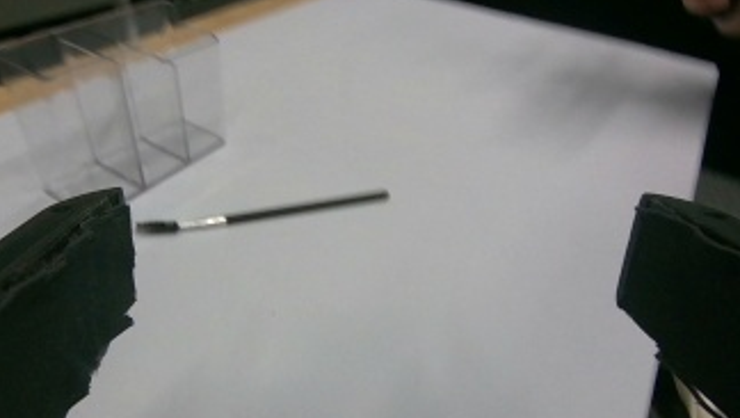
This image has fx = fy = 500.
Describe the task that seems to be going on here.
A gripper seems to be getting ready to pick up a brush, perhaps to put it in the clear holder.
How far does the camera sit from the spot at pixel (355, 286)? Measure in cm.
29.0
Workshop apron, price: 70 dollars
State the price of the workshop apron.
70 dollars
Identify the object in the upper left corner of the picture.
It is a clear plastic holder with divided compartments.
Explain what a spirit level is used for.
A spirit level is used to check whether a surface is perfectly horizontal or vertical.
Quick one: depth of the thin black brush at (261, 215)? Measure in cm.
32.6
Which is farther away in this picture, the spot at pixel (524, 400) or the spot at pixel (487, 92)?
spot at pixel (487, 92)
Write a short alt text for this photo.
A slim dark brush lies on a white surface near a clear divided holder, seen between two dark gripper fingers.
